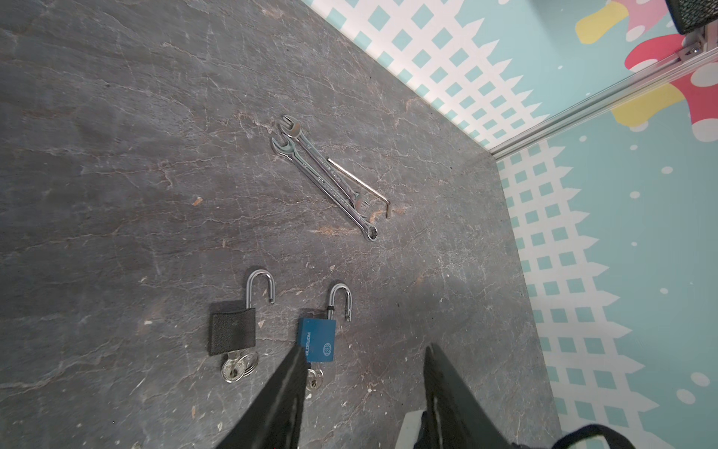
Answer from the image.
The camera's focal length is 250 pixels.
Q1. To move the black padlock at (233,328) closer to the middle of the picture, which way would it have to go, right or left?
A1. right

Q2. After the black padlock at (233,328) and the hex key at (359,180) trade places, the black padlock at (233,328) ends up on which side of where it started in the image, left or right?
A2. right

